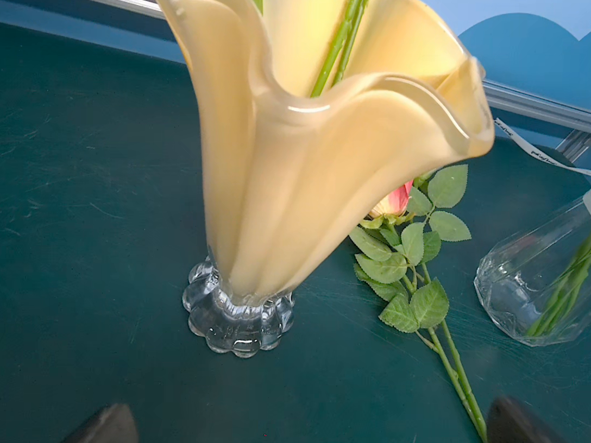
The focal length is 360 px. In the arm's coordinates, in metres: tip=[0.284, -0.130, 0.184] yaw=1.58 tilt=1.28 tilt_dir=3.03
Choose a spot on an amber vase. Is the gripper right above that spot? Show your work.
Amber vase: at (305, 163)
Spot straight below the gripper: below the picture
Gap right in the picture ≈ -0.006 m
Gap up in the picture ≈ 0.072 m
Picture right, in the arm's axes = (cos(yaw), sin(yaw)) = (cos(1.58), sin(1.58)) = (-0.009, 1.000)
Picture up, in the arm's axes = (-sin(yaw), cos(yaw)) = (-1.000, -0.009)
Move = gap right · picture right + gap up · picture up = -0.006 · (-0.009, 1.000) + 0.072 · (-1.000, -0.009) = (-0.072, -0.007) m
New position = tip + move = (0.284, -0.130) + (-0.072, -0.007) = (0.212, -0.137) m
Length of the move = √((-0.072)² + (-0.007)²) = 0.072 m
Lined up (within 0.02 m)? 0.072 ≥ 0.02, so no
